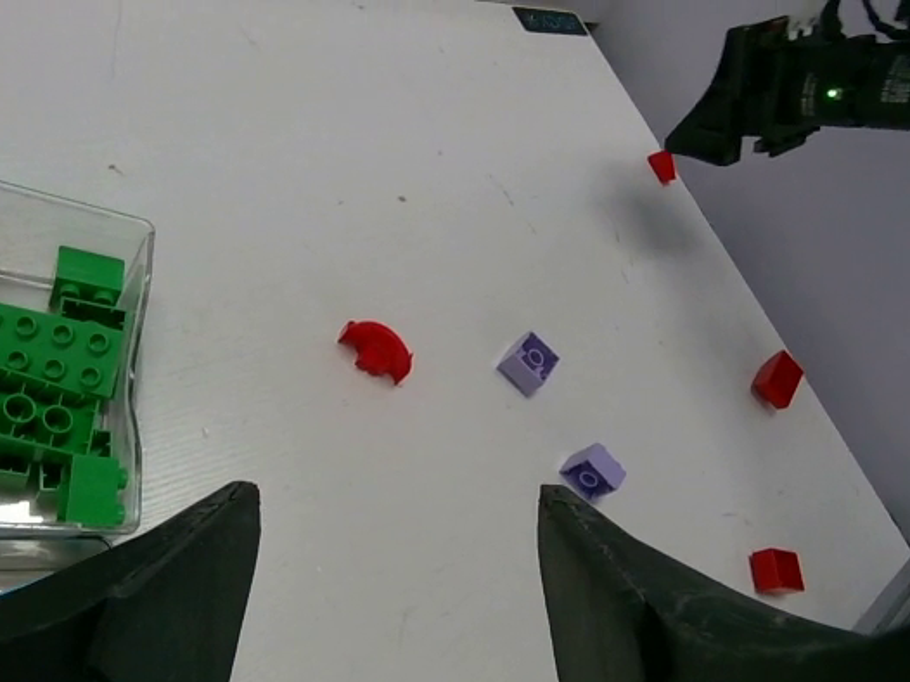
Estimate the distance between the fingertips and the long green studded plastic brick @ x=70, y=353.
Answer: 23.2 cm
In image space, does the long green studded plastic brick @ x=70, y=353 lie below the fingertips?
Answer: no
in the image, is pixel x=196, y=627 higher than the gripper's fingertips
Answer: no
